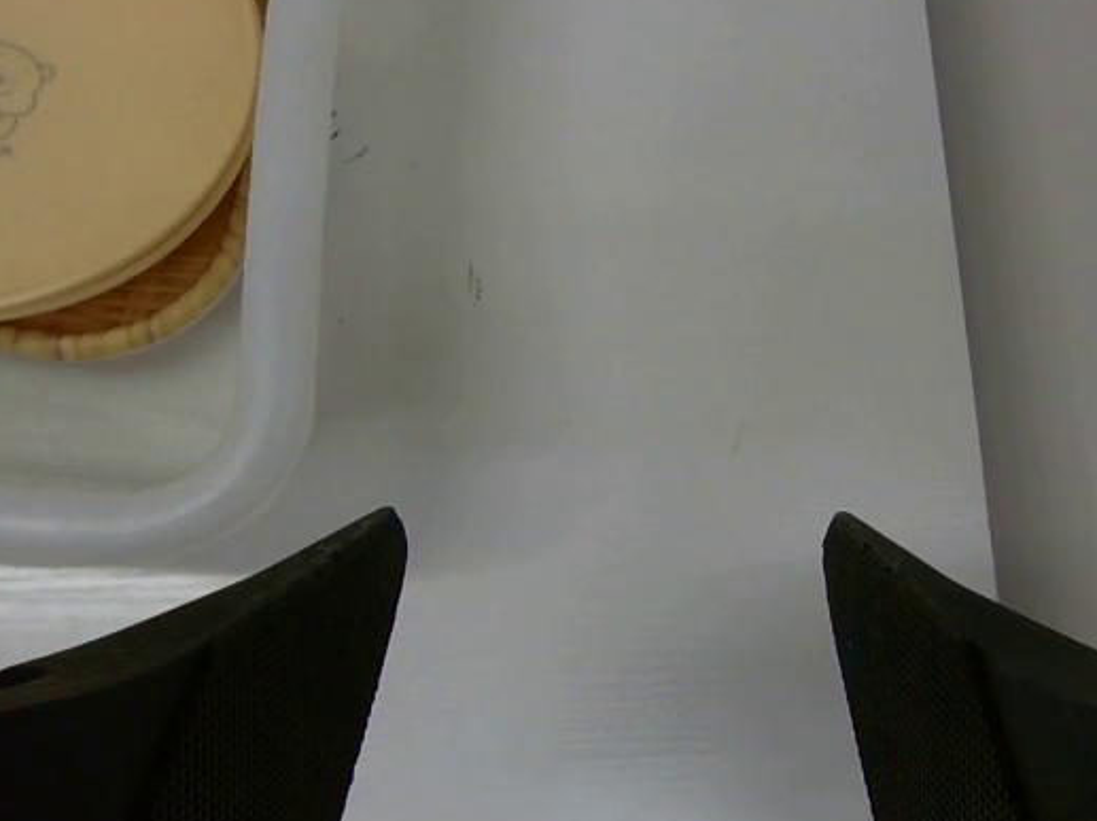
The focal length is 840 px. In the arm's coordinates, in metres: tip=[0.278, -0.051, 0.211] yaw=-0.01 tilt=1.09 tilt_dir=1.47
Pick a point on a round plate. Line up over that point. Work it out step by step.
Round plate: pixel (105, 37)
Going straight down, the gripper lands at: (545, 569)
Offset right in the picture ≈ -0.175 m
Offset up in the picture ≈ 0.194 m
Picture right, in the arm's axes = (cos(yaw), sin(yaw)) = (cos(-0.01), sin(-0.01)) = (1.000, -0.010)
Picture up, in the arm's axes = (-sin(yaw), cos(yaw)) = (0.010, 1.000)
Move = offset right × picture right + offset up × picture up = -0.175 × (1.000, -0.010) + 0.194 × (0.010, 1.000) = (-0.173, 0.196) m
Target = tip + move = (0.278, -0.051) + (-0.173, 0.196) = (0.105, 0.145) m
Length of the move = √((-0.173)² + 0.196²) = 0.261 m
Lined up before moving (within 0.02 m)? 0.261 ≥ 0.02, so no
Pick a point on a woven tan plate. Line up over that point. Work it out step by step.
Woven tan plate: pixel (175, 291)
Going straight down, the gripper lands at: (545, 569)
Offset right in the picture ≈ -0.143 m
Offset up in the picture ≈ 0.099 m
Picture right, in the arm's axes = (cos(yaw), sin(yaw)) = (cos(-0.01), sin(-0.01)) = (1.000, -0.010)
Picture up, in the arm's axes = (-sin(yaw), cos(yaw)) = (0.010, 1.000)
Move = offset right × picture right + offset up × picture up = -0.143 × (1.000, -0.010) + 0.099 × (0.010, 1.000) = (-0.142, 0.100) m
Target = tip + move = (0.278, -0.051) + (-0.142, 0.100) = (0.136, 0.049) m
Length of the move = √((-0.142)² + 0.100²) = 0.174 m
Lined up before moving (within 0.02 m)? 0.174 ≥ 0.02, so no
